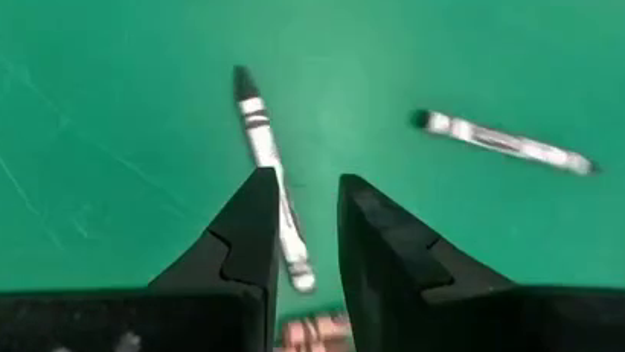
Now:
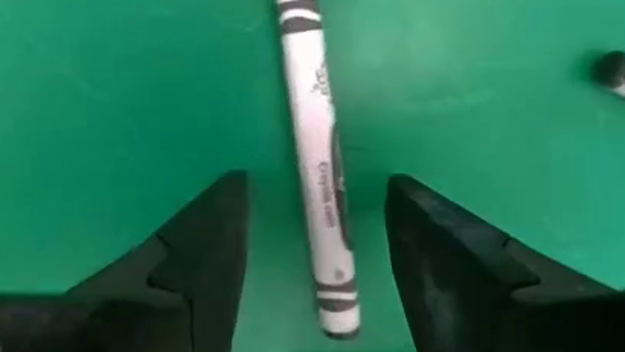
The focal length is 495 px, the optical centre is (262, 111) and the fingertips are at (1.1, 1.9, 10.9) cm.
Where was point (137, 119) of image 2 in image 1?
[173, 186]
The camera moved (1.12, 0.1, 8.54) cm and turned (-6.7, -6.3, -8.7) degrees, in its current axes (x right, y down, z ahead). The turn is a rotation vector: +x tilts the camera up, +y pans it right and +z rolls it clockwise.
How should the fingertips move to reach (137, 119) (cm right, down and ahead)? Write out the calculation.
In image 1: (173, 186)
Lens distortion: small
Without the rotation = (173, 186) rotated by (6.7, 6.3, 8.7) degrees = (223, 117)
Disparity in x = 223 - 137 = 86 px
Pixels from centre = 223 - 262 = -39 px
Depth = (focal length * move right - pixels from centre * move ahead) / disparity = (495 * 1.12 - (-39) * 8.54) / 86 = (554.4 - (-333.06)) / 86 = 887.46 / 86 = 10.3 cm
Right of the camera = (x - centre x) * depth / focal length = (137 - 262) * 10.3 / 495 = -2.6 cm
Down from the camera = (y - centre y) * depth / focal length = (119 - 111) * 10.3 / 495 = 0.2 cm
From the fingertips = (right, down, depth) - fingertips = (-2.6, 0.2, 10.3) - (1.1, 1.9, 10.9) = (-3.7, -1.7, -0.6) cm
Between the fingers? maybe
